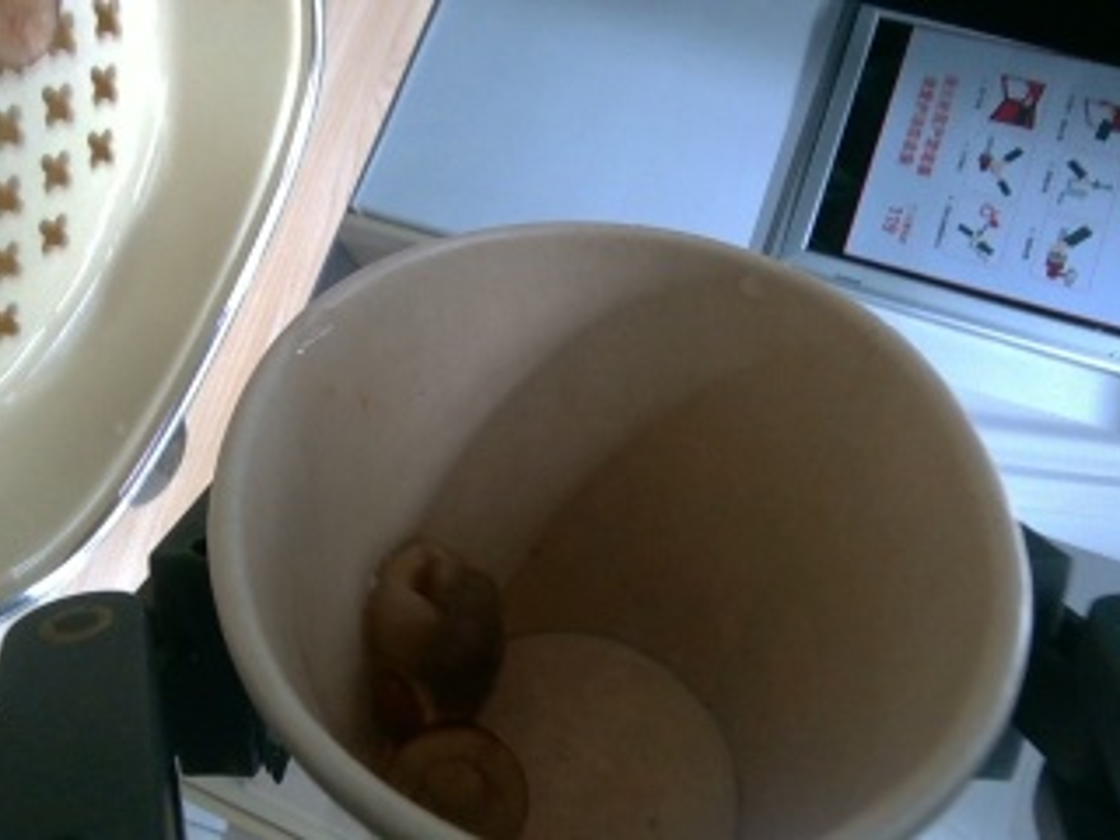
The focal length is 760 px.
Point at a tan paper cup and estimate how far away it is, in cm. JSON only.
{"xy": [589, 400], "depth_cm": 11.6}
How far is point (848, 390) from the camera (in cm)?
8.9
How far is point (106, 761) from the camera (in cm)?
5.1
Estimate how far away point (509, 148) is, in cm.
156.0
